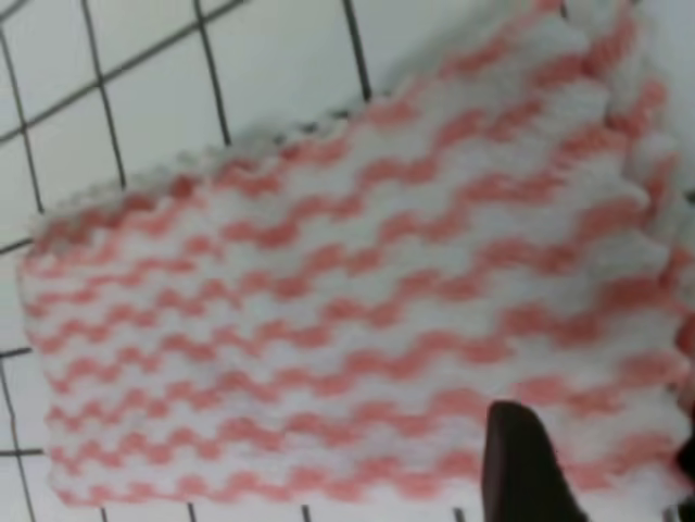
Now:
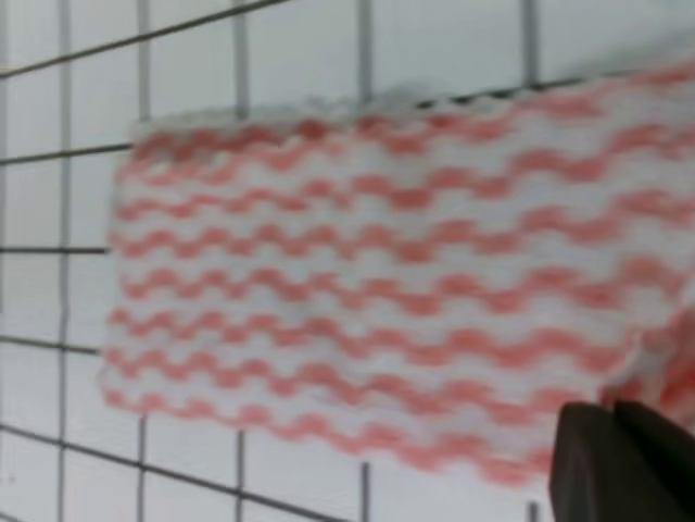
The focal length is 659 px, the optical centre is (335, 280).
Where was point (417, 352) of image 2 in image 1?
[320, 385]
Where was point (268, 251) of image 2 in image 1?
[170, 317]
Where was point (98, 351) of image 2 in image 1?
[44, 452]
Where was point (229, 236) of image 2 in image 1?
[133, 310]
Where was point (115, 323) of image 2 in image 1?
[53, 421]
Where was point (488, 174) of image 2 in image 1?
[340, 195]
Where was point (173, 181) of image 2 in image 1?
[69, 270]
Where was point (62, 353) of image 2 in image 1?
[18, 459]
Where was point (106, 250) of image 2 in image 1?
[30, 349]
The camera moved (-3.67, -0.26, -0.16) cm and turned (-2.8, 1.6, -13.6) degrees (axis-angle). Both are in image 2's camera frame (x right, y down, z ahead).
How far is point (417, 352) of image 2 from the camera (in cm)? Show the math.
Same point in image 1: (320, 385)
Lens distortion: small
Corrected for the turn = (320, 385) rotated by (2.8, -1.6, 13.6) degrees = (282, 344)
Shift in x = 282 − 417 = -135 px
Pixels from centre = 282 − 335 = -53 px
Depth = (focal length × move right − pixels from centre × move ahead) ÷ shift = (659 × (-3.67) − (-53) × (-0.16)) ÷ (-135) = (-2418.53 − 8.48) ÷ (-135) = -2427.01 ÷ (-135) = 18.0 cm
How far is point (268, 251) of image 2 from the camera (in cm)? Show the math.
Same point in image 1: (170, 317)
Lens distortion: small
Corrected for the turn = (170, 317) rotated by (2.8, -1.6, 13.6) degrees = (150, 243)
Shift in x = 150 − 268 = -118 px
Pixels from centre = 150 − 335 = -185 px
Depth = (focal length × move right − pixels from centre × move ahead) ÷ shift = (659 × (-3.67) − (-185) × (-0.16)) ÷ (-118) = (-2418.53 − 29.6) ÷ (-118) = -2448.13 ÷ (-118) = 20.7 cm
